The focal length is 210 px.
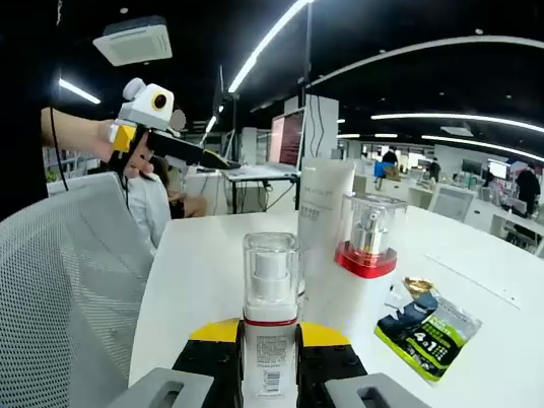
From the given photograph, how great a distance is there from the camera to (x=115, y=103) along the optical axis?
370.7 cm

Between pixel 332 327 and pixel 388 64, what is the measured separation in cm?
395.7

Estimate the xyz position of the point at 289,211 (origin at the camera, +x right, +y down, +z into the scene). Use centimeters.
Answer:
(6.3, 2.7, 75.8)

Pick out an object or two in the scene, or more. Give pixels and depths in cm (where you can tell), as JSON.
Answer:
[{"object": "clear-capped bottle", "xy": [271, 321]}, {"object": "tube", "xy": [321, 236], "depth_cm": 16.6}]

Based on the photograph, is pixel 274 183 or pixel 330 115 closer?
pixel 274 183

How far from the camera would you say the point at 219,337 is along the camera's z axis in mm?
80

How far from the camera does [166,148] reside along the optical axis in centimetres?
29.3

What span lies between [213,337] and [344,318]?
0.307 ft

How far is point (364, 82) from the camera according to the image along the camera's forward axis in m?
3.584

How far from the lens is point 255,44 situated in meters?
2.577

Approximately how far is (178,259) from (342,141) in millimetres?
5831

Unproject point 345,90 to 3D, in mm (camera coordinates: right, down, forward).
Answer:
(1665, -2638, 4235)

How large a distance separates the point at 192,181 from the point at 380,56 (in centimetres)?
319.4

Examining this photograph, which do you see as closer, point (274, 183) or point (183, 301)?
point (183, 301)

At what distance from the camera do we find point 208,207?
186.8 centimetres

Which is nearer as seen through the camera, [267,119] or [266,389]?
[266,389]

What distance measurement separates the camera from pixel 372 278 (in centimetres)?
11.7

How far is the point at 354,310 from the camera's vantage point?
123 mm
